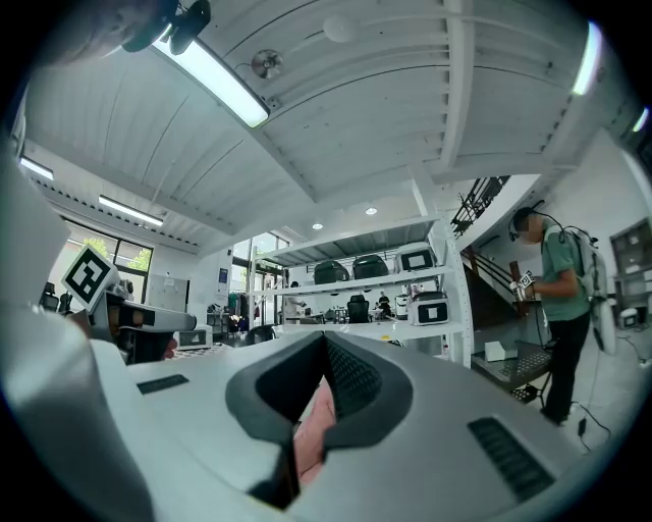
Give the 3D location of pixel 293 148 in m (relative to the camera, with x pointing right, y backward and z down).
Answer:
(-0.401, -1.643, -1.331)

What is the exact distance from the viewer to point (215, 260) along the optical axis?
428.1cm

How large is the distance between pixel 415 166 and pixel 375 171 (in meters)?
0.59

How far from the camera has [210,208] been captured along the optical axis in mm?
2464

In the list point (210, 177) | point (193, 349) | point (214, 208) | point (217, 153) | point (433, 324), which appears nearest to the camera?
point (433, 324)

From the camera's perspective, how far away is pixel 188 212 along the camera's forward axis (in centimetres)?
224.7

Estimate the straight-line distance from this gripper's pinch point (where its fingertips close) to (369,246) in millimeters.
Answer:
1717

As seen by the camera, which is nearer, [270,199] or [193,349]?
[193,349]

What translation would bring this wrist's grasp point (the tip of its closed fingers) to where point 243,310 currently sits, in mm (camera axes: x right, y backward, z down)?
(-2738, -4534, 1704)

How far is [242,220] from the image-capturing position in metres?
3.04

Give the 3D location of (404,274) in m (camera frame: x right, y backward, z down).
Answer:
(0.599, -1.113, 0.133)

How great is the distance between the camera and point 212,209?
8.196 ft

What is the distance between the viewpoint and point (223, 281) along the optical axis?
14.378 feet

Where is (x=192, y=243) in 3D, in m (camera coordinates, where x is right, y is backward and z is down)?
(-3.921, -3.668, -0.417)

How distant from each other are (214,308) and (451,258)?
540.1 centimetres

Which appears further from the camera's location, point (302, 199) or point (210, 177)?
point (302, 199)

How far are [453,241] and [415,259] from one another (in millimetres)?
360

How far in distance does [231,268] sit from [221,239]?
5.447 ft

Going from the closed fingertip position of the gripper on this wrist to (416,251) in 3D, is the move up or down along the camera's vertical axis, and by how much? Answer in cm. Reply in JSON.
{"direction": "up", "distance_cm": 10.5}

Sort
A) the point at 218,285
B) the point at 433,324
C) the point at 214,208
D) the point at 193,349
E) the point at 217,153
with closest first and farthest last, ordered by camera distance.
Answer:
the point at 433,324
the point at 193,349
the point at 217,153
the point at 214,208
the point at 218,285

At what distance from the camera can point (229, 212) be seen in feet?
8.87

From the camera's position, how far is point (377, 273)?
1.41m

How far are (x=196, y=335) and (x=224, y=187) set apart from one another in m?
2.12

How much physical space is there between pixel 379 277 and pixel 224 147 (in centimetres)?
223.2

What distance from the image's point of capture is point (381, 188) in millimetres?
2078

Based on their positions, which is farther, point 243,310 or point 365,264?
point 243,310

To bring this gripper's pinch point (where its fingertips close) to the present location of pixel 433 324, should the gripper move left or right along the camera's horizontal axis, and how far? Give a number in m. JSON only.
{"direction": "right", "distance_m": 0.859}
